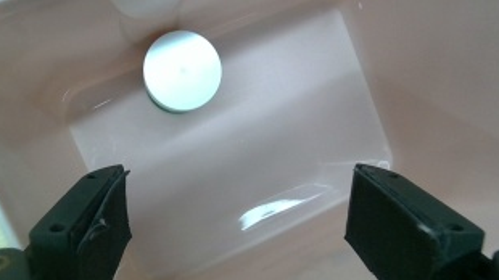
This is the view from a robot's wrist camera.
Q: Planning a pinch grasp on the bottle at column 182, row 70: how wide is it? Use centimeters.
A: 3.9 cm
